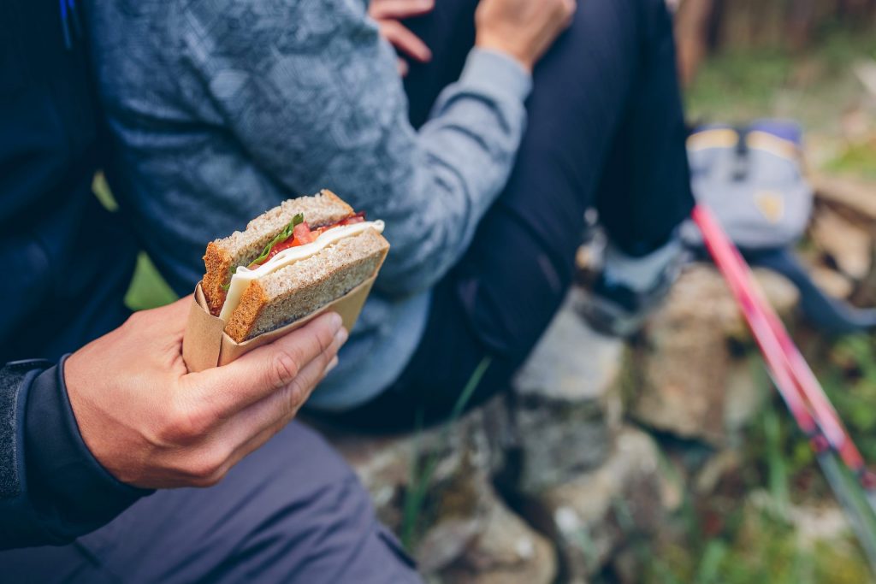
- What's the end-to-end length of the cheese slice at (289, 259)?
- 3.9 inches
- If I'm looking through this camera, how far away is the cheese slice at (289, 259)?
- 23.0 inches
